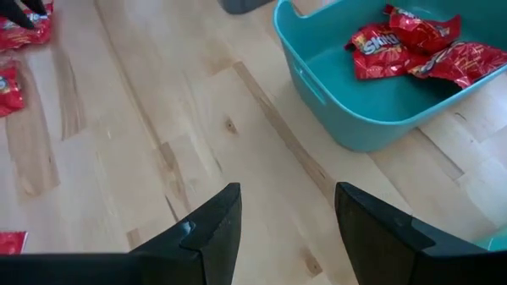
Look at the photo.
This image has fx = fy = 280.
Question: How much further along its pointing direction must the tool tip go to reach the level of the glossy red candy packet @ column 463, row 63? In mm, please.
Answer: 151

Question: What's the gripper-frame vertical offset between the gripper's line and the teal bin @ column 410, row 95? In mm, please.
Answer: up 13

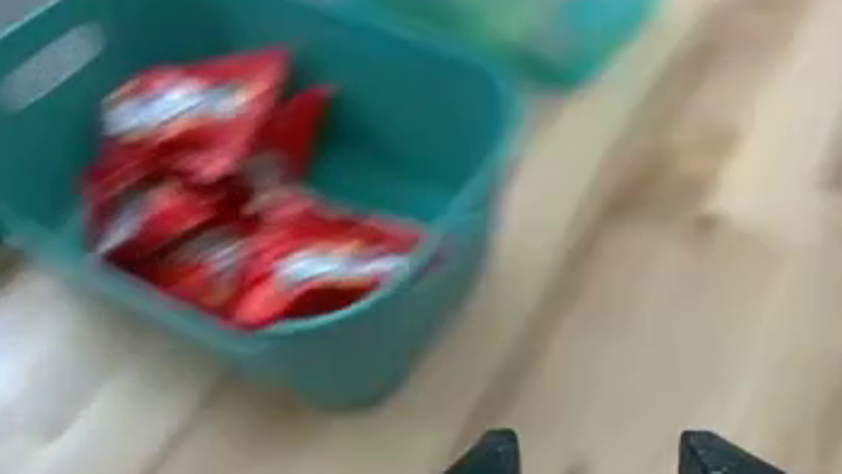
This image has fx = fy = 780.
Question: How much further along its pointing direction must the tool tip go to reach the level of the teal bin @ column 3, row 123? In mm, please.
Answer: 220

Question: What's the gripper-frame vertical offset between the gripper's line and the teal bin @ column 3, row 123? In mm, please.
Answer: up 26

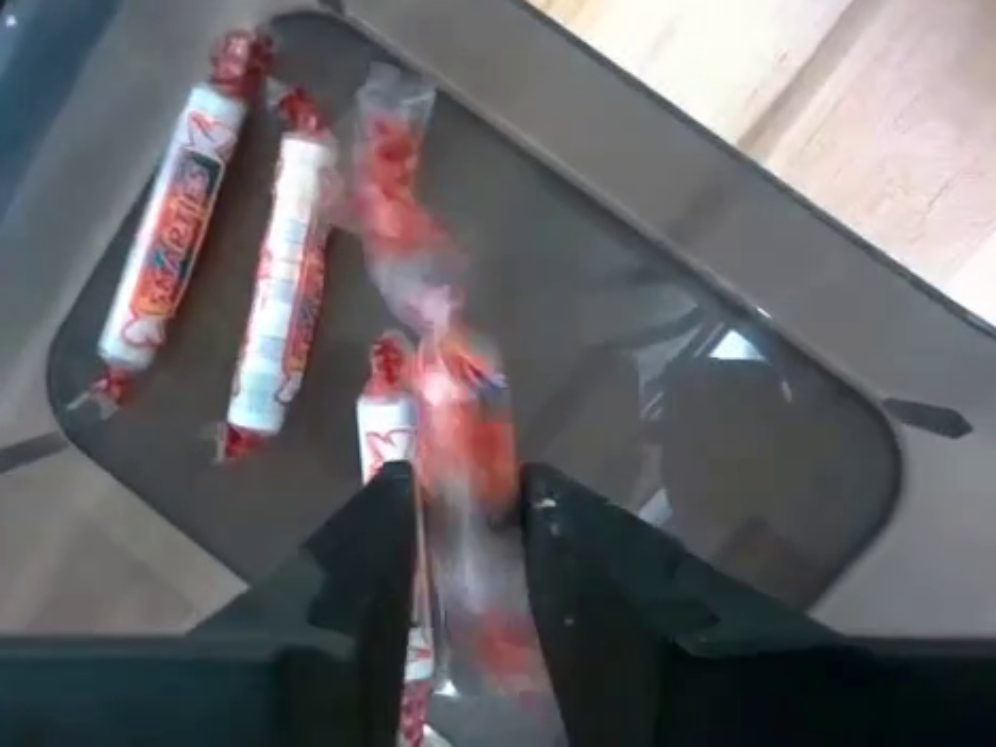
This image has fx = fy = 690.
Question: How much further along its pointing direction must the tool tip go to reach the level of the wrapper @ column 288, row 288? In mm, please.
Answer: 46

Question: What's the gripper-frame vertical offset between the gripper's line and the wrapper @ column 288, row 288? In mm, please.
Answer: up 22

